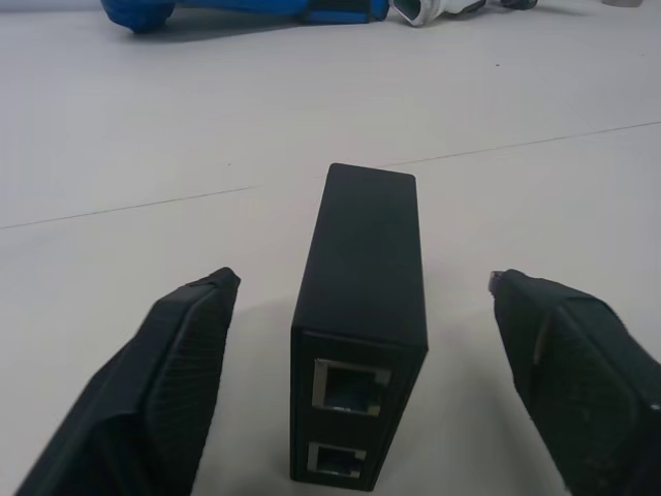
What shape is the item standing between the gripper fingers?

A rectangular block

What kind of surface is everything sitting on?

It's a plain, whitish flat surface with a thin seam line running across it.

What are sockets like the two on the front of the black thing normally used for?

They look like Ethernet ports, which are normally used for plugging in network cables.

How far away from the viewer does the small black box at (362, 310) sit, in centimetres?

7 cm

